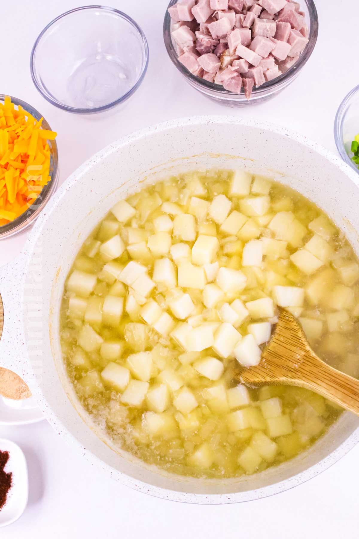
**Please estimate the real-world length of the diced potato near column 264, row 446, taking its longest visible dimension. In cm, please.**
2.1 cm.

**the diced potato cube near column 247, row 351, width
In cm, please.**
1.8 cm.

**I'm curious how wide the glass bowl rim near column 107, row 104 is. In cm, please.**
9.0 cm.

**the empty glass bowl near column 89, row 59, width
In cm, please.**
9.4 cm.

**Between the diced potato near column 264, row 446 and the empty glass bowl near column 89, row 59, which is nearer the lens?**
The diced potato.

